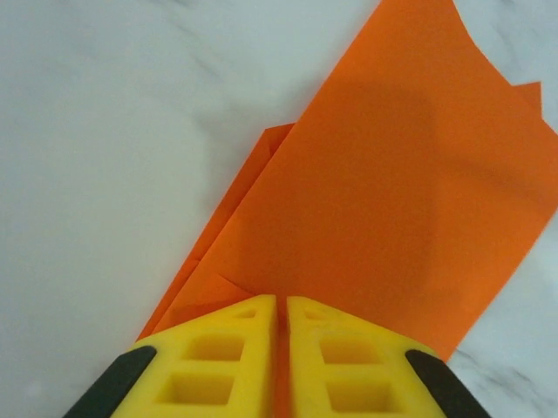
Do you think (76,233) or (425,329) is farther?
(425,329)

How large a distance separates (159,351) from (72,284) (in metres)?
0.027

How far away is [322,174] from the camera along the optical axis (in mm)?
92

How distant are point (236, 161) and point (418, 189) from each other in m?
0.057

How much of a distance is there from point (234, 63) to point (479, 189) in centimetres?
8.8

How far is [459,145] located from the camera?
0.107 m

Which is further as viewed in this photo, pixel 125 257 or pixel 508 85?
pixel 508 85

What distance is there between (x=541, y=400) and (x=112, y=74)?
0.199m

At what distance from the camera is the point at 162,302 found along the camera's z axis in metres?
0.082

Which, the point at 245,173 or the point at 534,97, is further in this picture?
the point at 534,97

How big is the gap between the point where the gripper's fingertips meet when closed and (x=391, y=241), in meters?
0.039

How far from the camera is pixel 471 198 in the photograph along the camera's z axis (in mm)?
112

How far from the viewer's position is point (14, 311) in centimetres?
7.1

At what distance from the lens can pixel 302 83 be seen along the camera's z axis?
0.286ft

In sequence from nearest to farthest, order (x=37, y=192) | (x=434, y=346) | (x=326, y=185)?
(x=37, y=192)
(x=326, y=185)
(x=434, y=346)

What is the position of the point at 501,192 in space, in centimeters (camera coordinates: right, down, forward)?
(7.7, -0.5, 11.6)

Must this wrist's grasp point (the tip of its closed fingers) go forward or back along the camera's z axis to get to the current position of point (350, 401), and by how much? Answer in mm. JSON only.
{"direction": "back", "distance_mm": 34}

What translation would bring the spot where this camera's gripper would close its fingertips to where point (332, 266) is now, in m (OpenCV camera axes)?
(0.014, -0.013, 0.001)

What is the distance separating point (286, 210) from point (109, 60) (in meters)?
0.052

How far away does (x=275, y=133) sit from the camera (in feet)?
0.283

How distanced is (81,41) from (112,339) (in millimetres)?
65

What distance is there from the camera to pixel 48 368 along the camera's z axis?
7.5cm

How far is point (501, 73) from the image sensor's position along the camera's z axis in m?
0.112

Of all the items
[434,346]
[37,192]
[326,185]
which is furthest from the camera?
[434,346]

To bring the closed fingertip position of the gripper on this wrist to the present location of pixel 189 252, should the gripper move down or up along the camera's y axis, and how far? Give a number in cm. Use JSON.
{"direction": "up", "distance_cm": 1.9}

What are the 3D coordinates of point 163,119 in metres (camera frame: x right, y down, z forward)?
(-0.026, -0.020, 0.077)

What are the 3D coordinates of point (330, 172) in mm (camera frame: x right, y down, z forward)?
(14, -9, 93)
